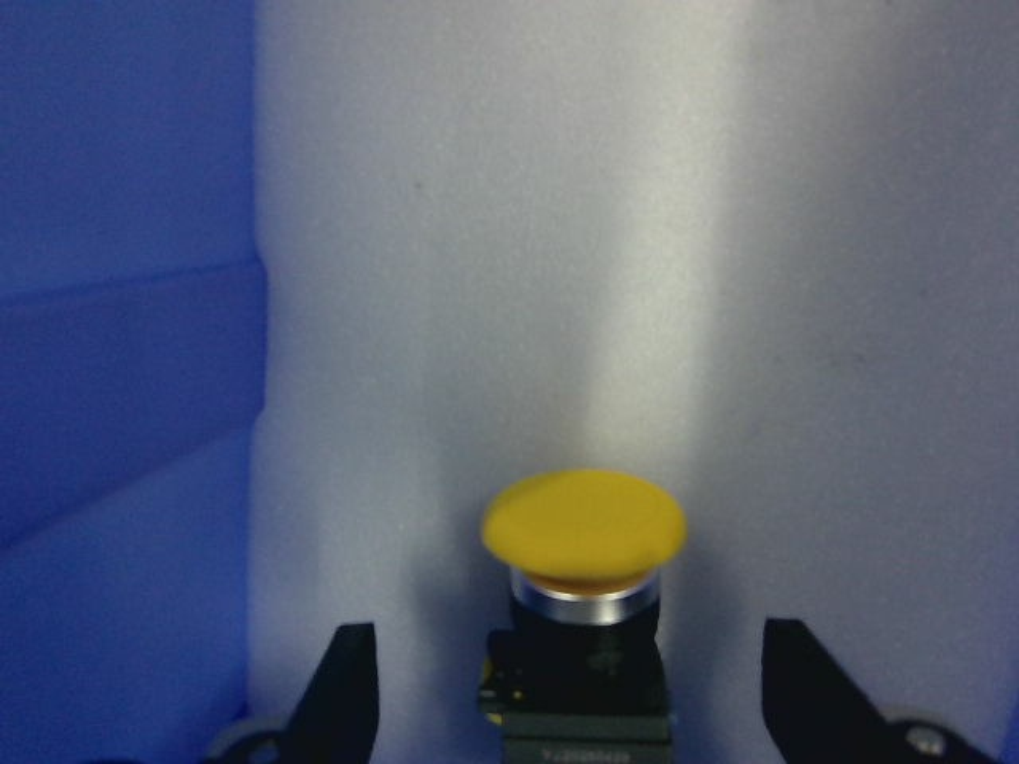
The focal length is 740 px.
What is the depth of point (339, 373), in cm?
15.9
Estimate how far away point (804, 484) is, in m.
0.157
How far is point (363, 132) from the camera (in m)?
0.149
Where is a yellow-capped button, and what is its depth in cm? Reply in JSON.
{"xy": [581, 529], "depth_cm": 14.1}
